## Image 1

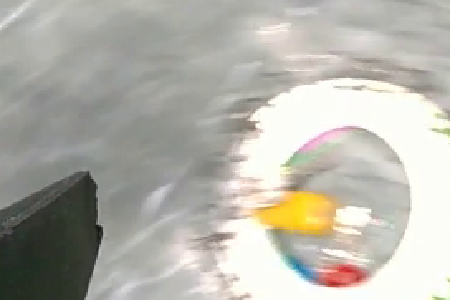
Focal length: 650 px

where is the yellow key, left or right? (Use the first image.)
right
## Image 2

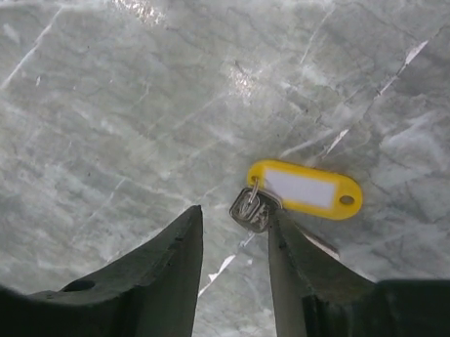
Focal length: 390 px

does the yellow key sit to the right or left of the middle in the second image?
right
